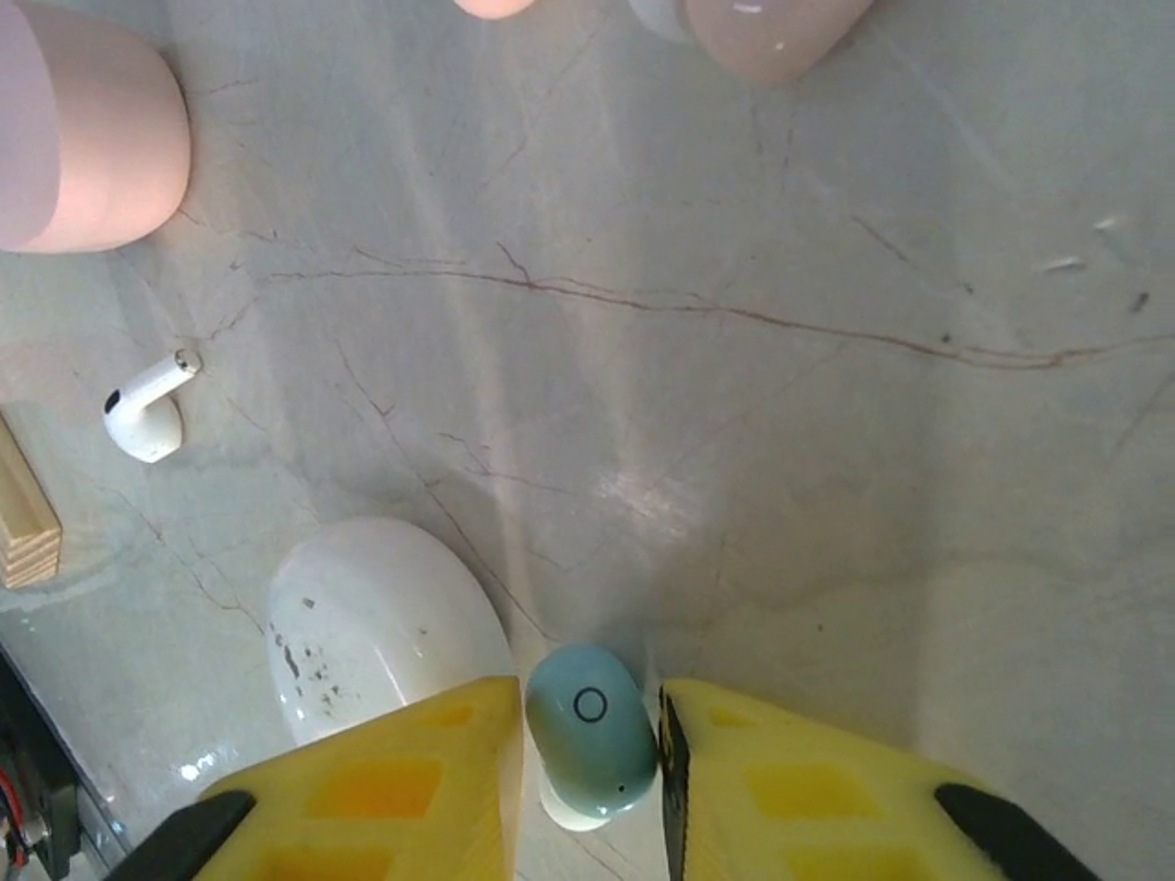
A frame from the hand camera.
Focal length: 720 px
**Trading the positions of the light blue earbud at (590, 738) and the white earbud at (147, 408), which of them, the white earbud at (147, 408) or the light blue earbud at (590, 738), moves to the right?**
the white earbud

**Could the gripper sweep through the whole right half of the photo and hit the closed white case at (377, 634)?**
no

**Sweeping a sheet leftward across the whole view, which ends up covered first: the white earbud at (147, 408) or the light blue earbud at (590, 738)?**
the light blue earbud

**Suppose the image is mirrored across its horizontal midline. Is the pink case at (83, 129) then left or right of centre?**
left

